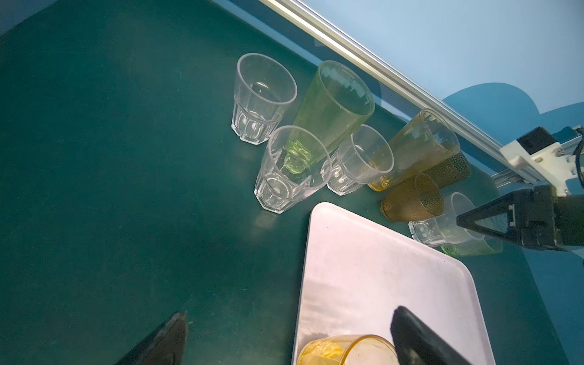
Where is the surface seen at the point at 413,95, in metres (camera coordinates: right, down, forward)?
(0.307, -0.225, 0.499)

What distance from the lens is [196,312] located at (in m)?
0.209

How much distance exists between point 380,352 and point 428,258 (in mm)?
277

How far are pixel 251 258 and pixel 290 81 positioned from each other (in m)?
0.229

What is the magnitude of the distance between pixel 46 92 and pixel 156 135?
0.375 ft

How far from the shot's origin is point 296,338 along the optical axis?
0.765 feet

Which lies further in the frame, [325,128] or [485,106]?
[485,106]

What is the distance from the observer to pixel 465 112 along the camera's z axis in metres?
0.544

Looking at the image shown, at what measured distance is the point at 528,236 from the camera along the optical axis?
0.784 ft

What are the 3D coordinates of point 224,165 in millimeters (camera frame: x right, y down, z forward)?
(-90, -37, 286)

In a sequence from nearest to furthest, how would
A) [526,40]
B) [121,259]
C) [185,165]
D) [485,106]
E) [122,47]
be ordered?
[121,259] → [185,165] → [122,47] → [526,40] → [485,106]

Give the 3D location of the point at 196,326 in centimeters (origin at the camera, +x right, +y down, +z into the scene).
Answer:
(-9.2, 12.5, 20.5)

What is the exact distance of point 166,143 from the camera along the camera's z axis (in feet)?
0.865

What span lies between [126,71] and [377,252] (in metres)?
0.449

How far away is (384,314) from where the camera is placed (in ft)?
0.985

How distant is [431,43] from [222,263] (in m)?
0.580

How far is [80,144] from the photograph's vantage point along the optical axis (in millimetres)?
223

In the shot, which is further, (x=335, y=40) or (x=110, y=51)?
(x=335, y=40)

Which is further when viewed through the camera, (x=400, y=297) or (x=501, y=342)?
(x=501, y=342)

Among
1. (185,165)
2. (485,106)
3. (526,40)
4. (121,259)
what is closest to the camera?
(121,259)

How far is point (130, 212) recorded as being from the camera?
218 millimetres

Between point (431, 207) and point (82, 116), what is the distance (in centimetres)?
49.3

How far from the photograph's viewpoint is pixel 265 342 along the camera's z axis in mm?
224
